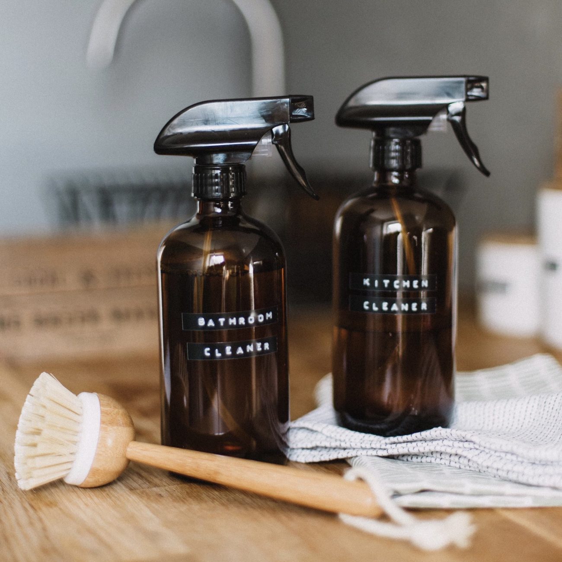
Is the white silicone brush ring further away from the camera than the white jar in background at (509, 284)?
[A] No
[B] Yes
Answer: A
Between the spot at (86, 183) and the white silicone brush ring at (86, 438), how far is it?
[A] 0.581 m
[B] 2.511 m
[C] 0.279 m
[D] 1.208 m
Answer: A
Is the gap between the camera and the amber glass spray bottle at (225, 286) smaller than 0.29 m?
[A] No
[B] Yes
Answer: A
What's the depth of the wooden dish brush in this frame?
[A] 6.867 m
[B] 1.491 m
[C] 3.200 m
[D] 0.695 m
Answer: D
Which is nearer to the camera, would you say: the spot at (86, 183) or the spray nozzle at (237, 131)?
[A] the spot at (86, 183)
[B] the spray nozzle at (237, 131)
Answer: B
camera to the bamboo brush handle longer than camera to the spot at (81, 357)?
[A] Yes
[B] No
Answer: B
